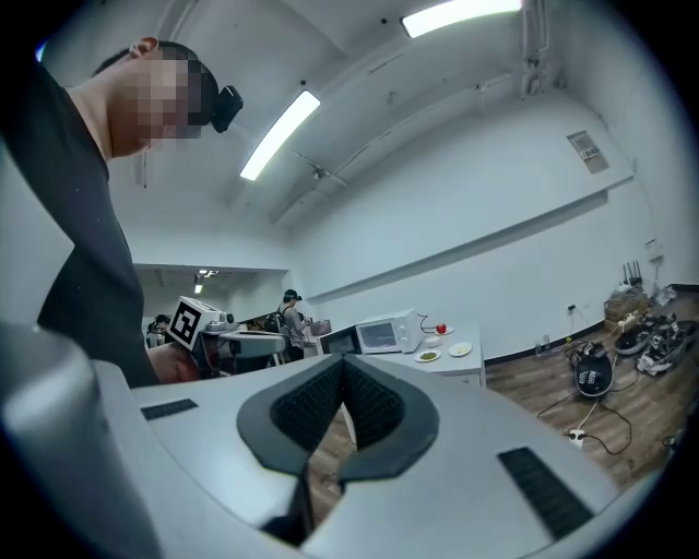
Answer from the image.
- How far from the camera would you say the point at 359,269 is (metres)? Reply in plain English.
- Seen from the camera, the point at 359,269 lies at a depth of 2.49 meters.
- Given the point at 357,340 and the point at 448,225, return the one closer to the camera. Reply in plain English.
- For the point at 357,340 versus the point at 448,225, closer to the camera is the point at 357,340.
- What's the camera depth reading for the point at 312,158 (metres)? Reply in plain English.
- Looking through the camera, the point at 312,158 is about 2.10 meters away.
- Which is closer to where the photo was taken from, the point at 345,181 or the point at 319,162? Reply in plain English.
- Of the point at 345,181 and the point at 319,162, the camera is closer to the point at 319,162.
